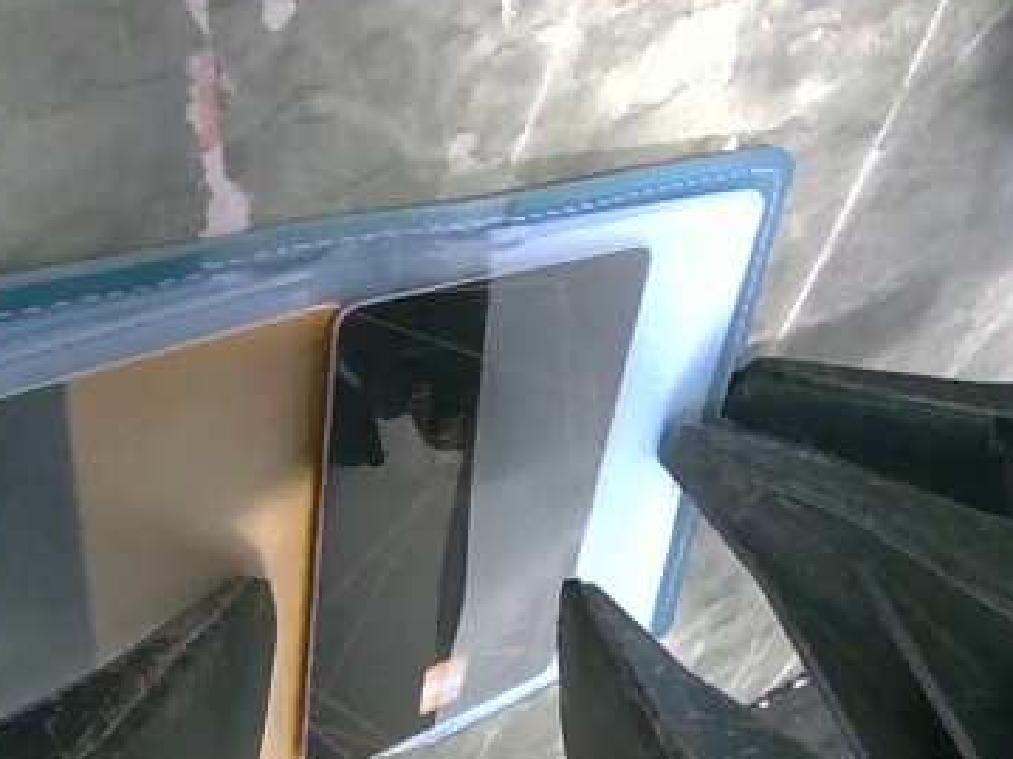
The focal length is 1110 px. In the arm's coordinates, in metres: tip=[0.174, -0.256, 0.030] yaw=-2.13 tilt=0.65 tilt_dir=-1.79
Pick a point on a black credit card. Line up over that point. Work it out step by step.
Black credit card: at (458, 492)
Where the gripper would land: (384, 529)
Offset right in the picture ~ 0.013 m
Offset up in the picture ~ 0.001 m
Picture right, in the arm's axes = (cos(yaw), sin(yaw)) = (cos(-2.13), sin(-2.13)) = (-0.531, -0.848)
Picture up, in the arm's axes = (-sin(yaw), cos(yaw)) = (0.848, -0.531)
Move = offset right * picture right + offset up * picture up = 0.013 * (-0.531, -0.848) + 0.001 * (0.848, -0.531) = (-0.006, -0.012) m
Target = tip + move = (0.174, -0.256) + (-0.006, -0.012) = (0.168, -0.268) m
Length of the move = sqrt((-0.006)**2 + (-0.012)**2) = 0.013 m
Lined up before moving (within 0.02 m)? 0.013 < 0.02, so yes
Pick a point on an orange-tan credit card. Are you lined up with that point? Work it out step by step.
Orange-tan credit card: at (119, 534)
Where the gripper would land: (384, 529)
Offset right in the picture ~ -0.037 m
Offset up in the picture ~ 0.018 m
Picture right, in the arm's axes = (cos(yaw), sin(yaw)) = (cos(-2.13), sin(-2.13)) = (-0.531, -0.848)
Picture up, in the arm's axes = (-sin(yaw), cos(yaw)) = (0.848, -0.531)
Move = offset right * picture right + offset up * picture up = -0.037 * (-0.531, -0.848) + 0.018 * (0.848, -0.531) = (0.035, 0.022) m
Target = tip + move = (0.174, -0.256) + (0.035, 0.022) = (0.209, -0.234) m
Length of the move = sqrt(0.035**2 + 0.022**2) = 0.041 m
Lined up (within 0.02 m)? 0.041 >= 0.02, so no
